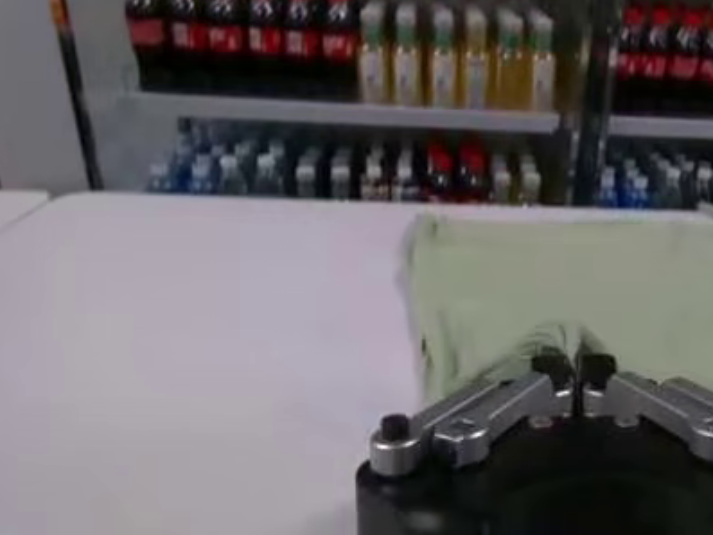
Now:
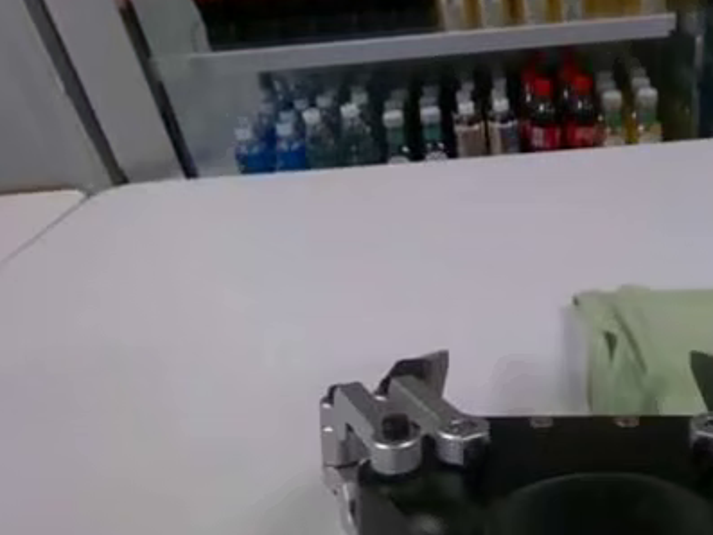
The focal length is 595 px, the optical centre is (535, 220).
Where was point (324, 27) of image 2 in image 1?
[253, 86]
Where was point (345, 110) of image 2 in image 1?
[262, 160]
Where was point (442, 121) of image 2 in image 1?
[351, 180]
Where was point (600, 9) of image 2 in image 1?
[498, 104]
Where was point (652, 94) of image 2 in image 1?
[537, 178]
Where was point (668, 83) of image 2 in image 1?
[552, 171]
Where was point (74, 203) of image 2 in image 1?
[43, 201]
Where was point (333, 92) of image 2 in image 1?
[251, 143]
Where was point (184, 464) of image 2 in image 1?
[154, 361]
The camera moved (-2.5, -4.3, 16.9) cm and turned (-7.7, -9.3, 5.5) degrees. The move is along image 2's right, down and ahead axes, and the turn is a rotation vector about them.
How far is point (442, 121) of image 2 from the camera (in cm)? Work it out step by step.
Match in image 1: (351, 180)
Lens distortion: small
Without the rotation = (351, 180) rotated by (7.7, 9.3, -5.5) degrees = (444, 114)
Parallax in y = 114 − 121 = -7 px, too small to triangulate
Depth by eye ≈ 120.4 cm
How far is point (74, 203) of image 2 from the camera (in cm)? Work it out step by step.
Match in image 1: (43, 201)
Lens distortion: too large to triangulate
Depth by eye ≈ 42.4 cm
